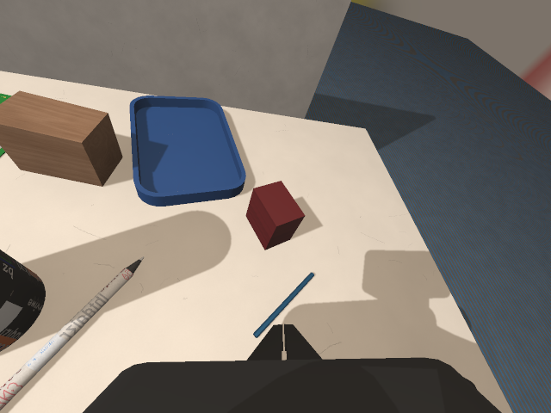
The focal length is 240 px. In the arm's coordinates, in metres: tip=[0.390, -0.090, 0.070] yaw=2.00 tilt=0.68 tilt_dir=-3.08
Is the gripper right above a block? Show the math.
Block: at (273, 214)
Going straight down, the gripper lands at: (266, 338)
Gap right in the image ≈ -0.005 m, ignoring height (the point only appears right of the landing spot because of the viewpoint)
Gap up in the image ≈ 0.078 m
Image right, in the arm's axes = (cos(yaw), sin(yaw)) = (cos(2.00), sin(2.00)) = (-0.416, 0.909)
Image up, in the arm's axes = (-sin(yaw), cos(yaw)) = (-0.909, -0.416)
Move = gap right × image right + gap up × image up = -0.005 × (-0.416, 0.909) + 0.078 × (-0.909, -0.416) = (-0.069, -0.037) m
New position = tip + move = (0.390, -0.090) + (-0.069, -0.037) = (0.321, -0.127) m
Length of the move = √((-0.069)² + (-0.037)²) = 0.078 m
Lined up (within 0.02 m)? 0.078 ≥ 0.02, so no
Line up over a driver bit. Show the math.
Driver bit: at (282, 305)
Going straight down, the gripper lands at: (266, 338)
Gap right in the image ≈ 0.011 m
Gap up in the image ≈ 0.021 m
Image right, in the arm's axes = (cos(yaw), sin(yaw)) = (cos(2.00), sin(2.00)) = (-0.416, 0.909)
Image up, in the arm's axes = (-sin(yaw), cos(yaw)) = (-0.909, -0.416)
Move = gap right × image right + gap up × image up = 0.011 × (-0.416, 0.909) + 0.021 × (-0.909, -0.416) = (-0.024, 0.001) m
New position = tip + move = (0.390, -0.090) + (-0.024, 0.001) = (0.366, -0.089) m
Length of the move = √((-0.024)² + 0.001²) = 0.024 m
Lined up before the move (within 0.02 m)? 0.024 ≥ 0.02, so no
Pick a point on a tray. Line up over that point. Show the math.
Tray: at (182, 151)
Going straight down, the gripper lands at: (266, 338)
Gap right in the image ≈ -0.090 m
Gap up in the image ≈ 0.168 m
Image right, in the arm's axes = (cos(yaw), sin(yaw)) = (cos(2.00), sin(2.00)) = (-0.416, 0.909)
Image up, in the arm's axes = (-sin(yaw), cos(yaw)) = (-0.909, -0.416)
Move = gap right × image right + gap up × image up = -0.090 × (-0.416, 0.909) + 0.168 × (-0.909, -0.416) = (-0.115, -0.152) m
New position = tip + move = (0.390, -0.090) + (-0.115, -0.152) = (0.275, -0.242) m
Length of the move = √((-0.115)² + (-0.152)²) = 0.191 m
Lined up before the move (within 0.02 m)? 0.191 ≥ 0.02, so no
